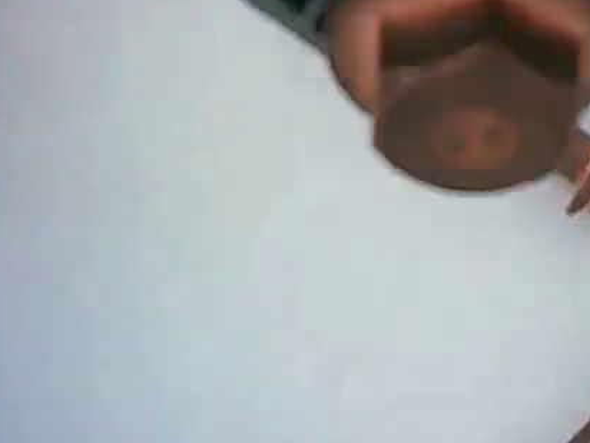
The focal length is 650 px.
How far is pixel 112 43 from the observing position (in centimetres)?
16.5

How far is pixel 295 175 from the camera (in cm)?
16.5

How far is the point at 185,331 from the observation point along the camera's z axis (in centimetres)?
16.4

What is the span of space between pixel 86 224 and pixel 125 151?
2.1 cm

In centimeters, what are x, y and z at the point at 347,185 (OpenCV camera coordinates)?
(1.3, -0.9, 16.5)

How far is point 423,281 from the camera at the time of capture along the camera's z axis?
0.167 m

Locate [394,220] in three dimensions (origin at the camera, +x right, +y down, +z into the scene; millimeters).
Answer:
(25, 0, 165)

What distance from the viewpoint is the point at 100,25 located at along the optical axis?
0.165 m

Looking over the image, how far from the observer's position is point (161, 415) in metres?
0.164

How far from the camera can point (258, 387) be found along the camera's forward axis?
16.4cm

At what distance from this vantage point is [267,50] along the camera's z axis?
0.164m

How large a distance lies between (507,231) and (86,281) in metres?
0.106

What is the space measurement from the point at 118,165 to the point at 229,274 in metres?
0.039

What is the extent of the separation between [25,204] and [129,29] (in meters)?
0.051

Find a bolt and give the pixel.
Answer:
[479, 88]
